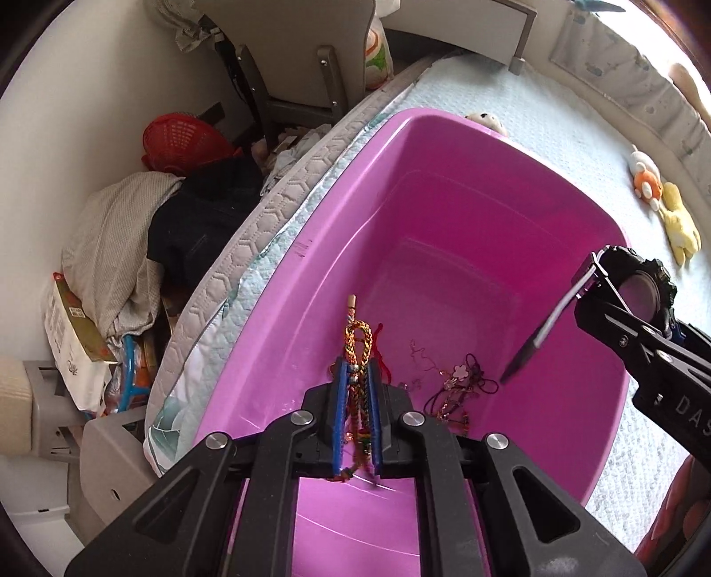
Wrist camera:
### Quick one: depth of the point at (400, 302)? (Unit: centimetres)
32.7 centimetres.

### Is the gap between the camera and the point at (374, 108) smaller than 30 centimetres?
No.

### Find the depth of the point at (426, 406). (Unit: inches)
11.5 inches.

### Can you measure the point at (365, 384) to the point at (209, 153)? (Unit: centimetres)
81.0 centimetres.

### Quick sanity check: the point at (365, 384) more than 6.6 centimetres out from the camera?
Yes.

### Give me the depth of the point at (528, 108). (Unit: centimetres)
46.4 centimetres.

